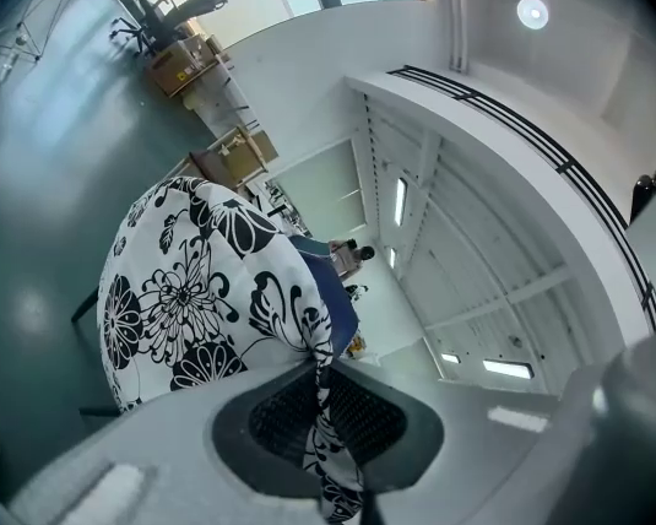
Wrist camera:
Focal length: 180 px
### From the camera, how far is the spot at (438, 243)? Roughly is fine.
309 cm

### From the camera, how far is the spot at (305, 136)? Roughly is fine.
310 cm

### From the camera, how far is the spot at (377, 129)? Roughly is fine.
308 cm

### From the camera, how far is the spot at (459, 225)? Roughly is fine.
232 cm

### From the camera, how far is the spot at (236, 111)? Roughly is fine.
204 cm

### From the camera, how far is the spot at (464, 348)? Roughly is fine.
348 cm

